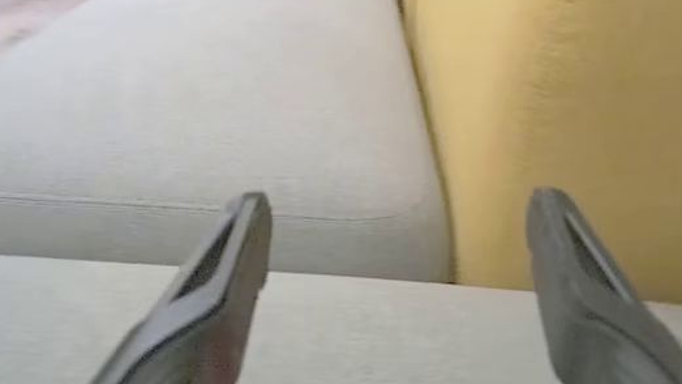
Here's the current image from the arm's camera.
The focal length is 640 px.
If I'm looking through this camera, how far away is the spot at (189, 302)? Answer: 90 mm
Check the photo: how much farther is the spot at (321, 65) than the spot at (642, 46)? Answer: 379 mm
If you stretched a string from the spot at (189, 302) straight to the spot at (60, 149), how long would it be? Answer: 565 mm
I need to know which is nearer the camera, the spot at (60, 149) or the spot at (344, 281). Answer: the spot at (344, 281)
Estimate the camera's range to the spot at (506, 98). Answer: 504 mm
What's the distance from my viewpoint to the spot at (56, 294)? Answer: 396 mm
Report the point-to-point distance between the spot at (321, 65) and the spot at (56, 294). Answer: 484 mm
